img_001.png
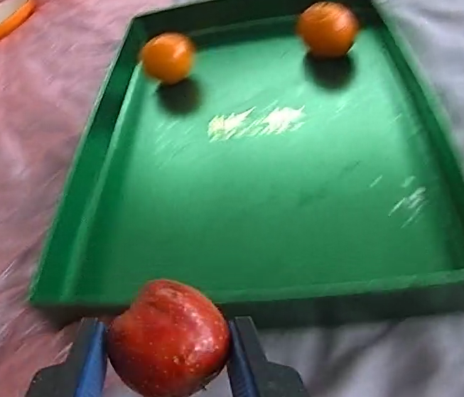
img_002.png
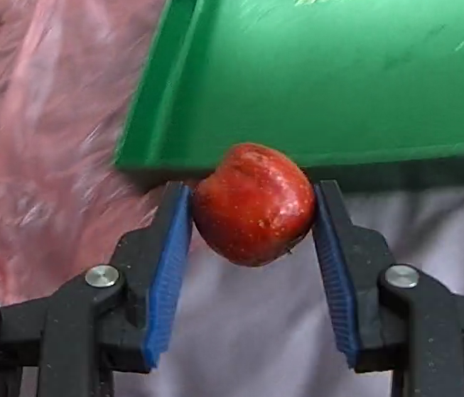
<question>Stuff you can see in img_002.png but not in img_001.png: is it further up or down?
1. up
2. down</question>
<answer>2</answer>
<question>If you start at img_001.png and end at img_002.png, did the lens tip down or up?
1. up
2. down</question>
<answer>2</answer>
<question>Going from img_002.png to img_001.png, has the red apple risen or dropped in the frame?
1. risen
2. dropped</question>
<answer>2</answer>
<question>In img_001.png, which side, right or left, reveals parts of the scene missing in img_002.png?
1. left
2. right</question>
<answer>2</answer>
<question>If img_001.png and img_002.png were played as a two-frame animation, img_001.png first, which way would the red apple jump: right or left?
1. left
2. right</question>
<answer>2</answer>
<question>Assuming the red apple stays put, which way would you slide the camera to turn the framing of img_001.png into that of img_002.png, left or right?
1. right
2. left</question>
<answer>2</answer>
